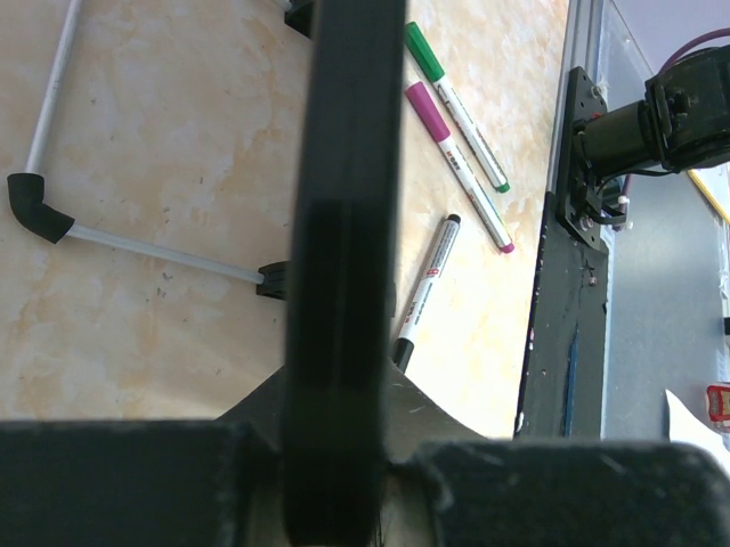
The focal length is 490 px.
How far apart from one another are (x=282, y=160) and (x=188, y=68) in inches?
2.33

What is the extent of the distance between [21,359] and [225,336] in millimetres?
76

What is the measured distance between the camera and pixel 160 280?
0.19m

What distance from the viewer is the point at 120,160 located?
0.625 ft

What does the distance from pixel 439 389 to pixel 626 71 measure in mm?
581

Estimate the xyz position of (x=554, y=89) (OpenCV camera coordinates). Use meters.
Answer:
(0.190, -0.185, 0.501)

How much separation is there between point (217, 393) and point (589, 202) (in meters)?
0.40

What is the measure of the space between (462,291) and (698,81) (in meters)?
0.26

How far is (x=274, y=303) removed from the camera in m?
0.23

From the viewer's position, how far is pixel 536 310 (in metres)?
0.40

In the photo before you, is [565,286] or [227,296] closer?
[227,296]

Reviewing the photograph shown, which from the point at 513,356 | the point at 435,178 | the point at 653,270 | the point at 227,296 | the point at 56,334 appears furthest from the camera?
the point at 653,270

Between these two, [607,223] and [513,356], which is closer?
[513,356]

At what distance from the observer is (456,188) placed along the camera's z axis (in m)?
0.35

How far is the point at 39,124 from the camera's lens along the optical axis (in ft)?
0.56

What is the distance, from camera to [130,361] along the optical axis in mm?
181

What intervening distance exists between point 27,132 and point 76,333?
0.243ft

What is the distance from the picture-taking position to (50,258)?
0.551ft

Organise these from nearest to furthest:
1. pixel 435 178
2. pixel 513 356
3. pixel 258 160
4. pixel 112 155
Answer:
pixel 112 155 → pixel 258 160 → pixel 435 178 → pixel 513 356

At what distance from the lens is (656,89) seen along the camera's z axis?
1.383 ft

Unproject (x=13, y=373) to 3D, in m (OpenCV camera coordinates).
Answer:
(-0.116, 0.033, 0.155)

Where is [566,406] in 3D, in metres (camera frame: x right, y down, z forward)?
(0.162, 0.107, 0.403)

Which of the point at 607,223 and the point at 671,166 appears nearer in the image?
the point at 671,166
